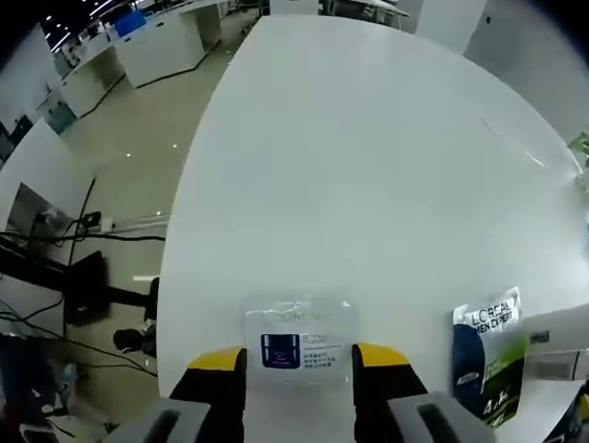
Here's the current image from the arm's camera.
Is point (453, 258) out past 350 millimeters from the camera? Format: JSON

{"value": false}

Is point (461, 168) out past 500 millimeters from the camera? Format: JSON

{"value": false}

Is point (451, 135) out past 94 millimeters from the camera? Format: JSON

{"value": true}

